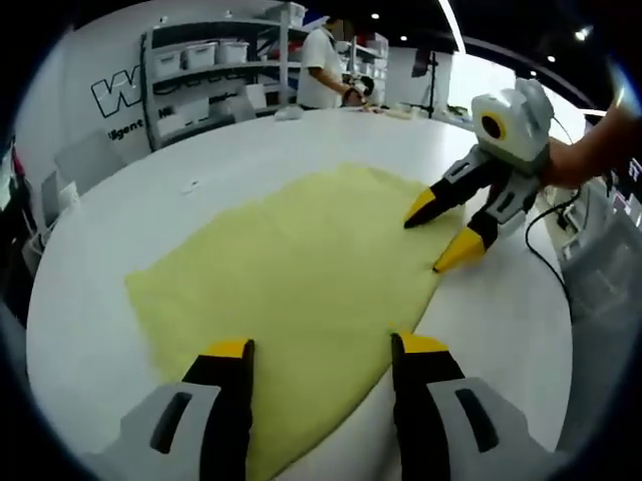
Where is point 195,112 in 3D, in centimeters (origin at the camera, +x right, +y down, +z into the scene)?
(-132.0, -129.3, 157.7)

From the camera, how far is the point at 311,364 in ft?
0.37

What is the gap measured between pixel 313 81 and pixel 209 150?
1120 millimetres

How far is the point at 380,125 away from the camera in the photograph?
30.17 inches

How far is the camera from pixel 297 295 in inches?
5.97

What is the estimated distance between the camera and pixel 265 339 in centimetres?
12.4

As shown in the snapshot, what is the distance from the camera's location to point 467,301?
14.6 centimetres

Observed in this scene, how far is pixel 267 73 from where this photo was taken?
2.21 m

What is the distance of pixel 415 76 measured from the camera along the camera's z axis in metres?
1.56

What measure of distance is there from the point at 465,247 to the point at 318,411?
159 mm

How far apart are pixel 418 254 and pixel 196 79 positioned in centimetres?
277.7

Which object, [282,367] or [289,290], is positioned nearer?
[282,367]

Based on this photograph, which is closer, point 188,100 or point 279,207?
point 279,207

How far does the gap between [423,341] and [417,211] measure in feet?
0.49

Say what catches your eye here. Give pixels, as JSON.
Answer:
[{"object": "round white table", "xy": [119, 200]}]

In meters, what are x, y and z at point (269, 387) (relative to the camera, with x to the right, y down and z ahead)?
(-0.033, 0.086, 0.100)

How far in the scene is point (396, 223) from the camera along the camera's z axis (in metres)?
0.22

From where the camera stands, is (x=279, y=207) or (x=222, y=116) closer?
(x=279, y=207)
